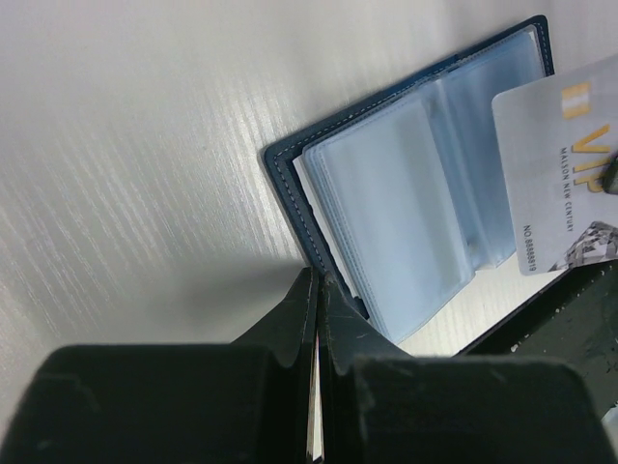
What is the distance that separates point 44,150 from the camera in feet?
0.35

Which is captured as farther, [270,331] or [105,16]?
[105,16]

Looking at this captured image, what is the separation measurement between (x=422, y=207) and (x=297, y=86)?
7.3 centimetres

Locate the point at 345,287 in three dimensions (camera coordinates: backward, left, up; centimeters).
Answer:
(-15.5, -1.3, -2.3)

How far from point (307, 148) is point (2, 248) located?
3.87 inches

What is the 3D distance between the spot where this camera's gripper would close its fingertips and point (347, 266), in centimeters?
1.4

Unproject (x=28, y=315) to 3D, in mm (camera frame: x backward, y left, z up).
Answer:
(-110, 84, -24)

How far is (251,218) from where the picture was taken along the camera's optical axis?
0.453ft

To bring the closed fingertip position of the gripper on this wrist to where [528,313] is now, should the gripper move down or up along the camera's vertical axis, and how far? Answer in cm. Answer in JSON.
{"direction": "down", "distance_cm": 3.2}

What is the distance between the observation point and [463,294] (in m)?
0.20

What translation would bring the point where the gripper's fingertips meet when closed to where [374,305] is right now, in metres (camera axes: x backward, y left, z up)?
(-0.012, -0.025, -0.012)

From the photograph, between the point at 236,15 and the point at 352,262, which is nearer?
the point at 236,15

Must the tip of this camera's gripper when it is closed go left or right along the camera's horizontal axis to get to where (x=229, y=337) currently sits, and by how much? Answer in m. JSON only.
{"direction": "left", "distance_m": 0.033}

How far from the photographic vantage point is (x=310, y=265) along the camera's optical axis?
0.15 metres

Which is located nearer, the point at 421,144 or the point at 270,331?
the point at 270,331

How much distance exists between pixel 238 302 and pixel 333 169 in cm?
6.1

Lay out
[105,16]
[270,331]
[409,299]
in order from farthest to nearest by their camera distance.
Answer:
[409,299]
[105,16]
[270,331]

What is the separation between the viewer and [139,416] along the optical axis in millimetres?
31

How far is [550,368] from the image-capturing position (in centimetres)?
3.3

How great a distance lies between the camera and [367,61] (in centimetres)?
15.1

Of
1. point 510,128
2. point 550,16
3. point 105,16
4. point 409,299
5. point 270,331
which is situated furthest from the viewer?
point 550,16

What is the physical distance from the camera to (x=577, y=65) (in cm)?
21.8

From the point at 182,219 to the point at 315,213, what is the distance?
0.158 feet

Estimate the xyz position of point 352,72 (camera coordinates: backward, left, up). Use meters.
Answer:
(-0.149, -0.015, 0.063)

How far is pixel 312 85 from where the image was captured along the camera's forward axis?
14.2 centimetres

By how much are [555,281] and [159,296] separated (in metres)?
0.24

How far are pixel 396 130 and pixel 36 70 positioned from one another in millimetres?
120
